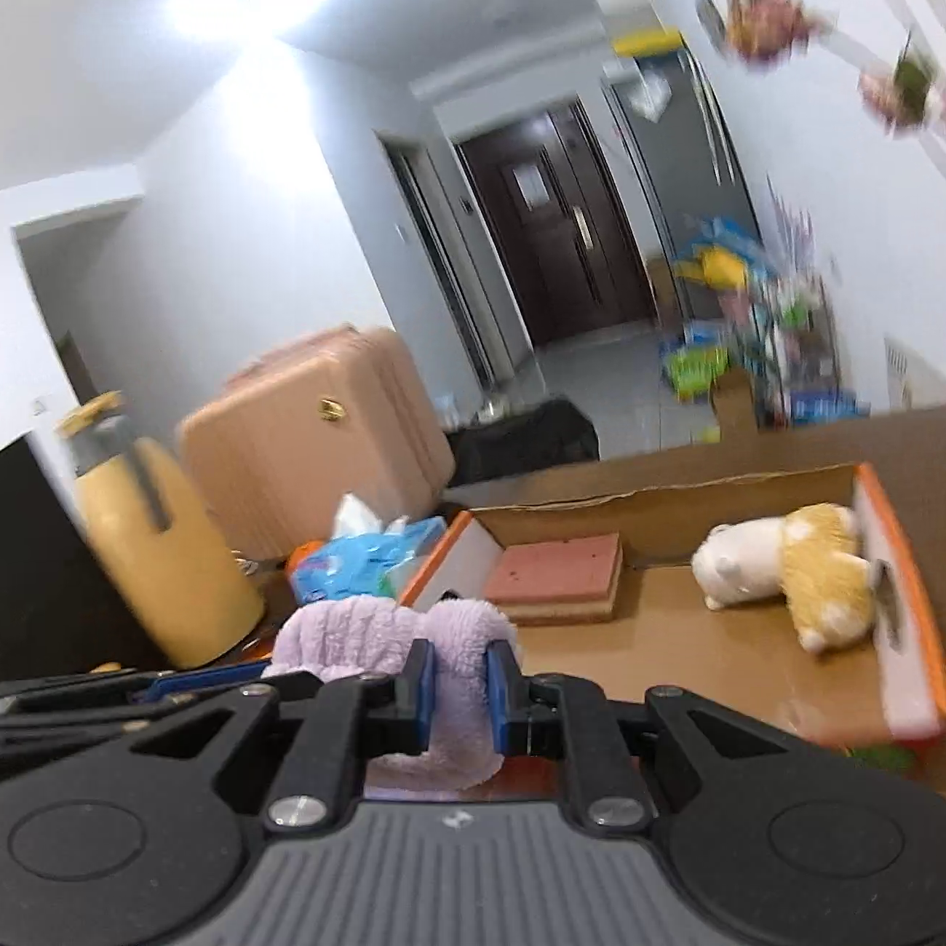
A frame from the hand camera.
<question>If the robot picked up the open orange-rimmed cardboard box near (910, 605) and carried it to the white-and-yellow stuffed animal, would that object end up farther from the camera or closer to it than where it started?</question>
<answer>Farther</answer>
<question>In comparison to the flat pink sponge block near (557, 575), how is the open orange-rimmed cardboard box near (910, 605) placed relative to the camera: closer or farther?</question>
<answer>Closer</answer>
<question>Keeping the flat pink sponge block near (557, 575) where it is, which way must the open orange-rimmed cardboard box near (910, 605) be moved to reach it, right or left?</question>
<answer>Left</answer>
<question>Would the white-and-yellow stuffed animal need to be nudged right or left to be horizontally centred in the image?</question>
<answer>Left</answer>
